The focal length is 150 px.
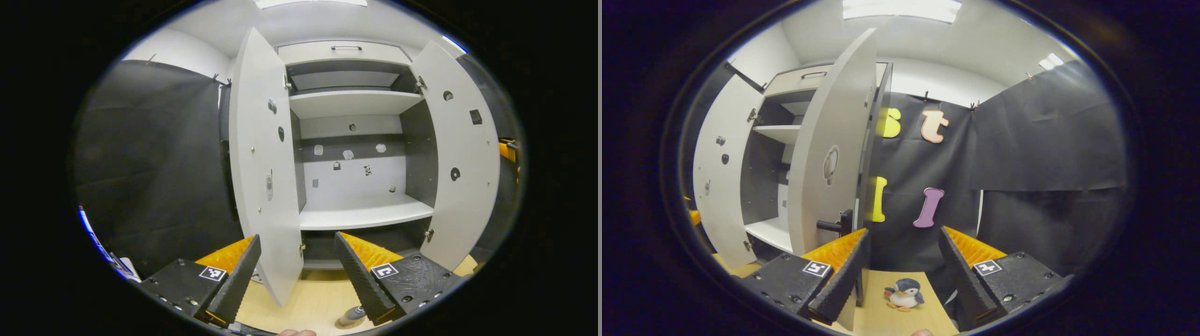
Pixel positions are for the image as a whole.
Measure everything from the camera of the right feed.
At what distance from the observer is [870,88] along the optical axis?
296 mm

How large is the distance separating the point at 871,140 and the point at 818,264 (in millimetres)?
334

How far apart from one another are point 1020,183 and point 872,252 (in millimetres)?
963

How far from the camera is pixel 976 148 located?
90.7 centimetres

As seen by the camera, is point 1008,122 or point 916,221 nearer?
point 1008,122

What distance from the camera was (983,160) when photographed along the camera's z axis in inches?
32.25

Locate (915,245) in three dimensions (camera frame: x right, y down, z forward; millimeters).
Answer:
(89, 553, 850)

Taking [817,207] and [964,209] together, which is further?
[964,209]

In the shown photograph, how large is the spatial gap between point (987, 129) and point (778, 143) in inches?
45.98

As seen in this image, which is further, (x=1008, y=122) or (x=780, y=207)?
(x=1008, y=122)

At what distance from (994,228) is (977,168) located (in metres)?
0.441

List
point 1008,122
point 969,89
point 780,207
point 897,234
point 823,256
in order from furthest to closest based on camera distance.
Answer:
point 969,89 → point 897,234 → point 1008,122 → point 780,207 → point 823,256

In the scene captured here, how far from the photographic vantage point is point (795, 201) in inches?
3.85

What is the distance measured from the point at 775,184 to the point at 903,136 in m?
0.814

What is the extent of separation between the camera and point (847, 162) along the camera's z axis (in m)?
0.240

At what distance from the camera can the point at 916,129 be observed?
942mm

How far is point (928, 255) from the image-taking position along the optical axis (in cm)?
84.3

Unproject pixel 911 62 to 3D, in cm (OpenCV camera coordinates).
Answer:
(11.8, -152.2, 136.9)

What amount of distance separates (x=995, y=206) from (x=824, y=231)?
818mm

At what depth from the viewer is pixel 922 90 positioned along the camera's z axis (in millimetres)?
1041

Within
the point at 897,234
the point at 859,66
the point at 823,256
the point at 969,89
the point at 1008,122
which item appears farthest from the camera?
the point at 969,89

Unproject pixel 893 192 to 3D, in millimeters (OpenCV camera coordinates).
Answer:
(-49, 153, 872)

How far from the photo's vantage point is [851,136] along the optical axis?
23.6cm
